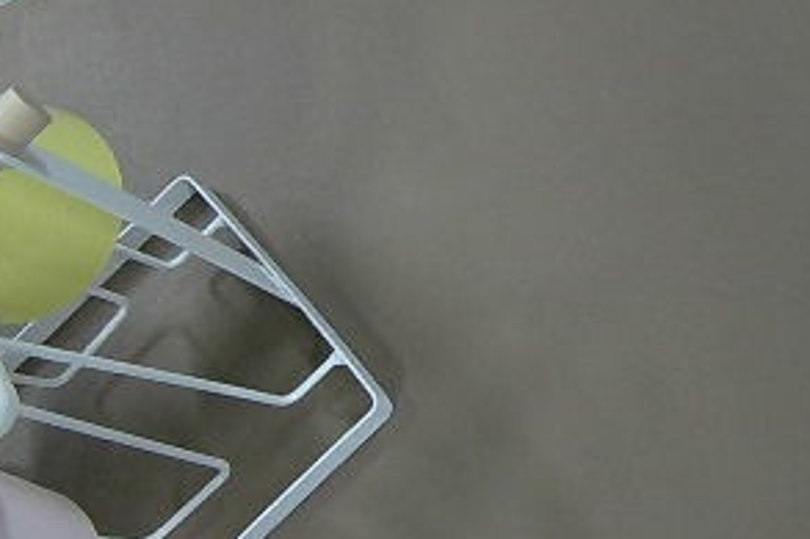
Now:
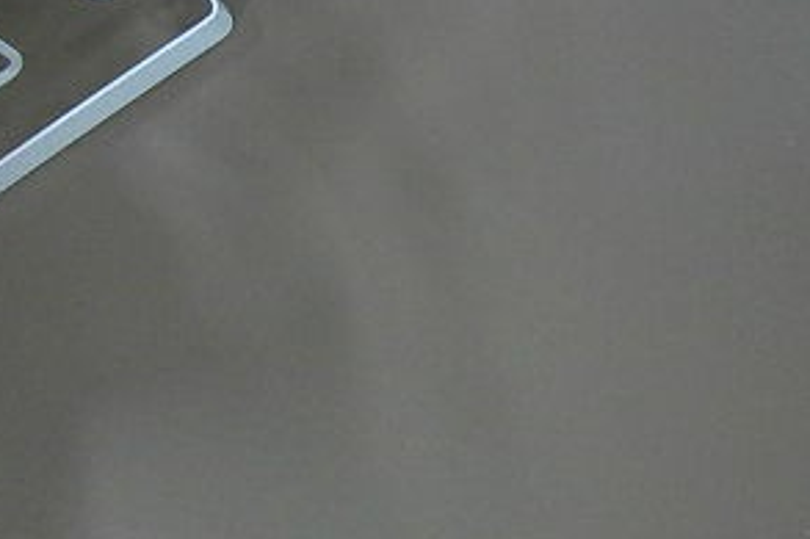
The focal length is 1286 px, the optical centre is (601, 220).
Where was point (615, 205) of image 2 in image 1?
[728, 529]
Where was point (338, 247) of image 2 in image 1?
out of view
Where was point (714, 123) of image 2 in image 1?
[805, 443]
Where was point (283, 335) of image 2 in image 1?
out of view
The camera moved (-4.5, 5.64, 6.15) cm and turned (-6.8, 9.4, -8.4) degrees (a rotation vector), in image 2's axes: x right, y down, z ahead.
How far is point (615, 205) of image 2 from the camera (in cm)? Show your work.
In image 1: (728, 529)
Lens distortion: small
Without the rotation = (728, 529) rotated by (6.8, -9.4, 8.4) degrees = (482, 371)
Shift in y = 371 − 205 = 166 px
Pixels from centre = 371 − 220 = 151 px
Depth = (focal length × move down − pixels from centre × move ahead) / shift = (1286 × 5.64 − 151 × 6.15) / 166 = (7253.04 − 928.65) / 166 = 6324.39 / 166 = 38.1 cm
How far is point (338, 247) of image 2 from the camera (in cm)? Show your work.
In image 1: out of view, so can't triangulate
Estimated depth ≈ 38.1 cm
